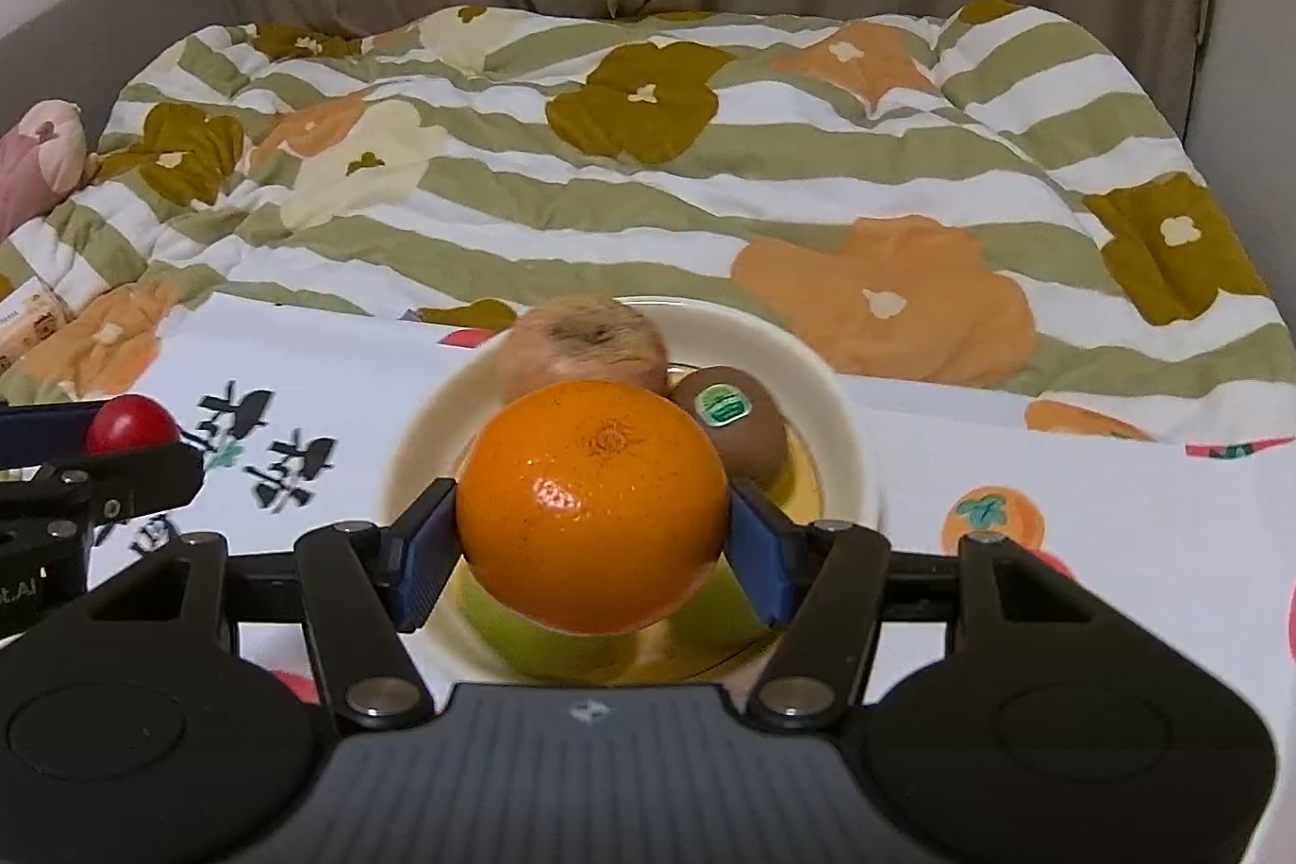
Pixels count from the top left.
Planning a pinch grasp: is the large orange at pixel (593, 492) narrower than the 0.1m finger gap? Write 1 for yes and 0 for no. 1
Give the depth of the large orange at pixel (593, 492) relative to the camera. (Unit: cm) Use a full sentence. The distance from the camera to the large orange at pixel (593, 492) is 11.8cm.
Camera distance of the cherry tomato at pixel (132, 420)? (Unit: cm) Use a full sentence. From the viewpoint of this photo, the cherry tomato at pixel (132, 420) is 16.9cm away.
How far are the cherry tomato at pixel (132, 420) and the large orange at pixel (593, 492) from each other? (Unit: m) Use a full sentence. Going straight from the cherry tomato at pixel (132, 420) to the large orange at pixel (593, 492) covers 0.140m.
